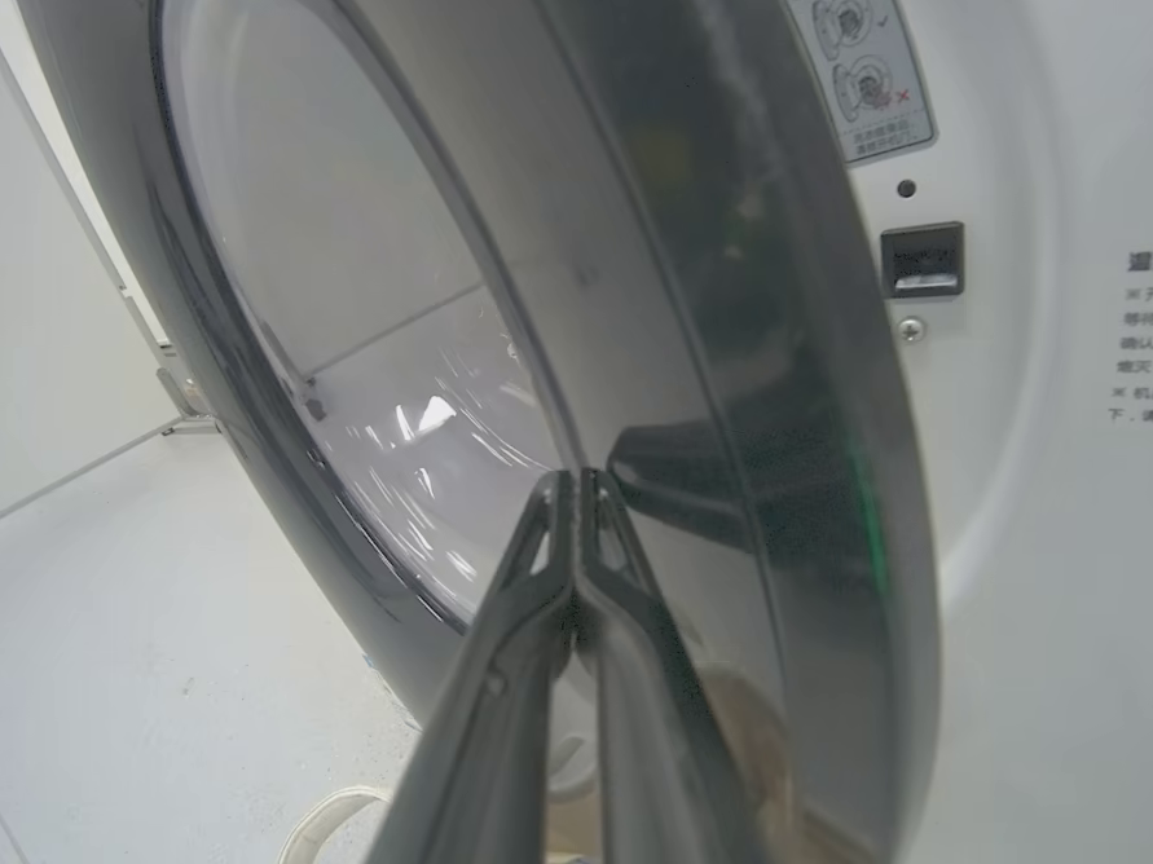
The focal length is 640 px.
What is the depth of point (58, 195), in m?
1.84
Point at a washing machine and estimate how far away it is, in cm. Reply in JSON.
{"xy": [1112, 516], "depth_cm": 17.3}
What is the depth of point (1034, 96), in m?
0.14
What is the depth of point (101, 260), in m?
1.92
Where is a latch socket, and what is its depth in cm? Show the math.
Pixel: (922, 260)
Edges: (922, 225), (925, 297)
Span in the image = sqrt((925 - 922)^2 + (297 - 225)^2) = 72 px
Physical span: about 2.1 cm
Distance from the camera = focal length * physical span / span in the image = 640 * 2.1 / 72 = 18.7 cm
